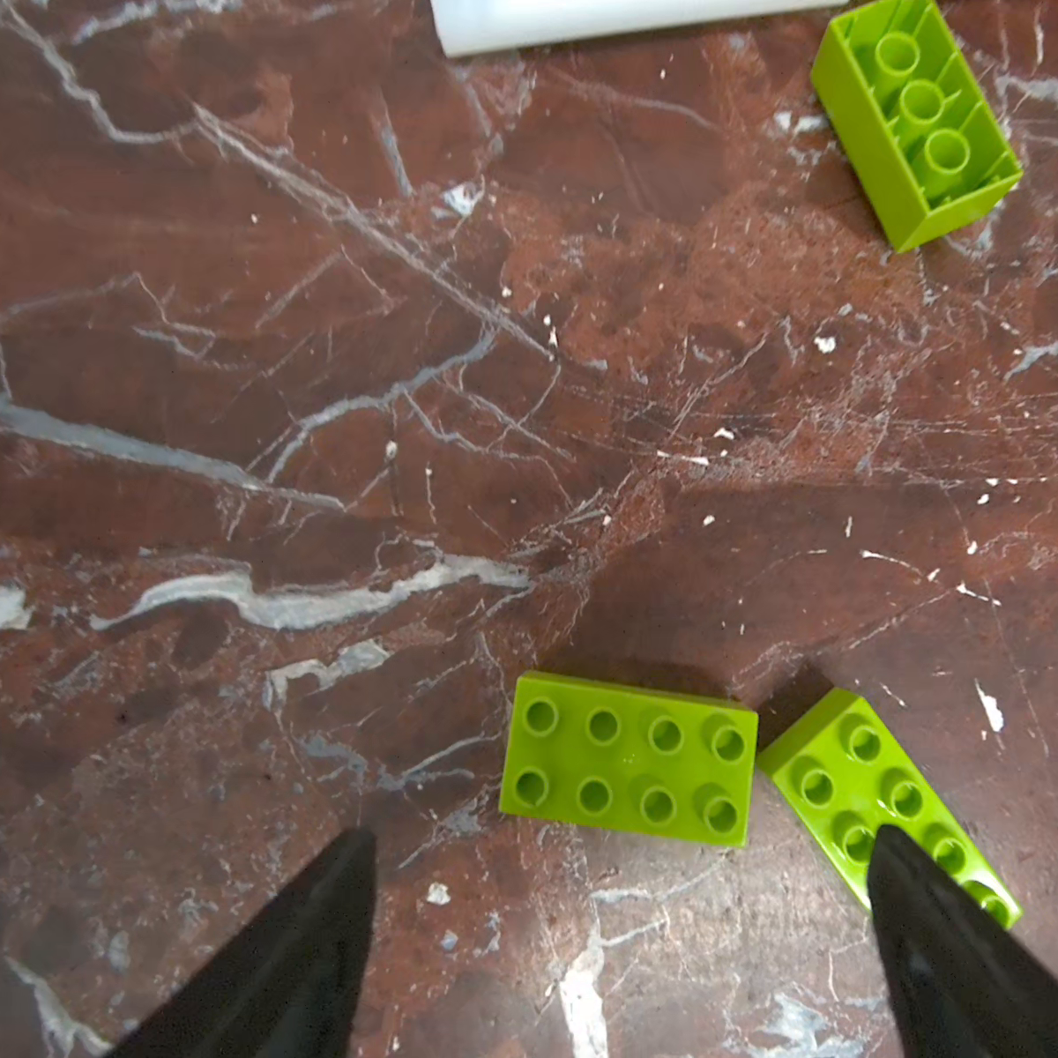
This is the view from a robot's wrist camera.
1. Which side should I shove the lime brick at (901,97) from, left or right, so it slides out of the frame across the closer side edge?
Left
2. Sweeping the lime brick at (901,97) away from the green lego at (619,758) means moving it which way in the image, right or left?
Right
